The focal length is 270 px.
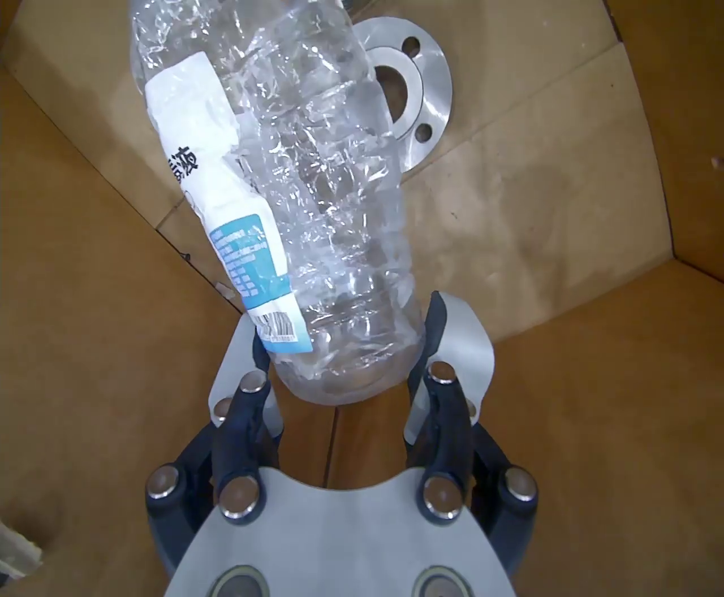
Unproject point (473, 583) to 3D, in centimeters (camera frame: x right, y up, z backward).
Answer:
(2.3, -5.3, -5.0)

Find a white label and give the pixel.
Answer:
(226,226)

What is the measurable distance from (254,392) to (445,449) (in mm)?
53

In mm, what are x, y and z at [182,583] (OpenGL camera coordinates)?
(-33, -54, -50)

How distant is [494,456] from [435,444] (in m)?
0.017

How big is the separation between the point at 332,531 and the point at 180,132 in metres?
0.098

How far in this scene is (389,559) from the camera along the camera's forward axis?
0.171 ft

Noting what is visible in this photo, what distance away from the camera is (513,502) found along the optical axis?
6.0cm

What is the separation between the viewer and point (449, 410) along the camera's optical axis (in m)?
0.073

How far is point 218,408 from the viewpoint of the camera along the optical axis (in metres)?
0.080

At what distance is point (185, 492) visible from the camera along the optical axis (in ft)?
0.210

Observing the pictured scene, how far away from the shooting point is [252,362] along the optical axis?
0.091m

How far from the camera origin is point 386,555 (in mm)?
52

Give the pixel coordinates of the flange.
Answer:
(421, 97)

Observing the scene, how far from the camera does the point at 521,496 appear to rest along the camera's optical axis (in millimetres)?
61
